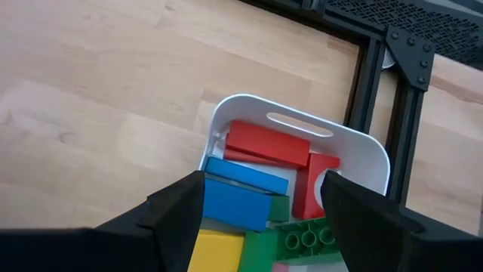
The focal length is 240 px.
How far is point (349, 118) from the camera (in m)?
0.26
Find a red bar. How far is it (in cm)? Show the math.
Pixel: (253, 140)
Endpoints: (228, 133), (308, 154)
Apparent span = sqrt((308 - 228)**2 + (154 - 133)**2) = 83 px
Actual span ~ 7.6 cm
Depth = focal length * actual span / apparent span = 240 * 7.6 / 83 = 22.0 cm
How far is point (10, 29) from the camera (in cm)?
23.5
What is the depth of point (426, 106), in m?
0.29
